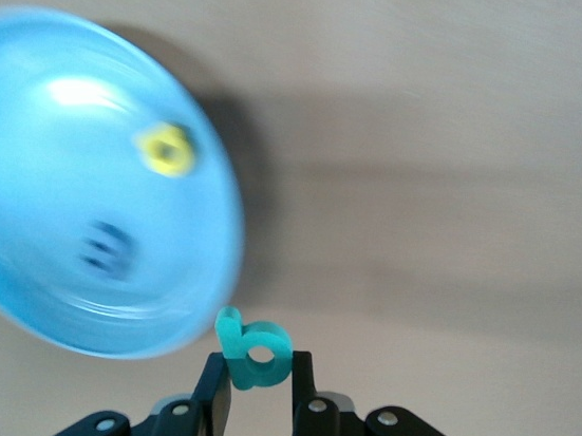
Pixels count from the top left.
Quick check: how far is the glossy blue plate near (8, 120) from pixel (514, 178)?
about 274 mm
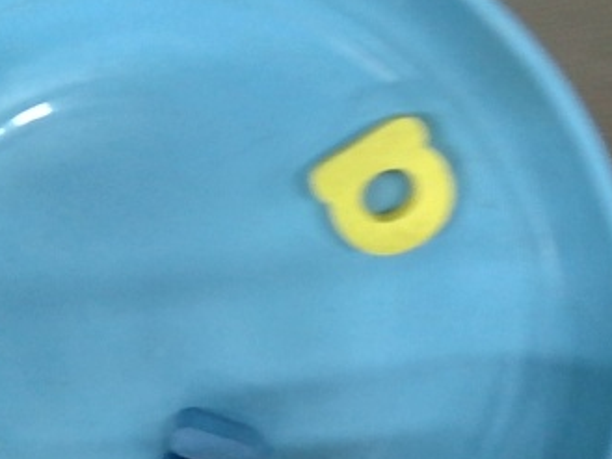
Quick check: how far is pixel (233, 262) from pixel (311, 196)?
about 22 mm
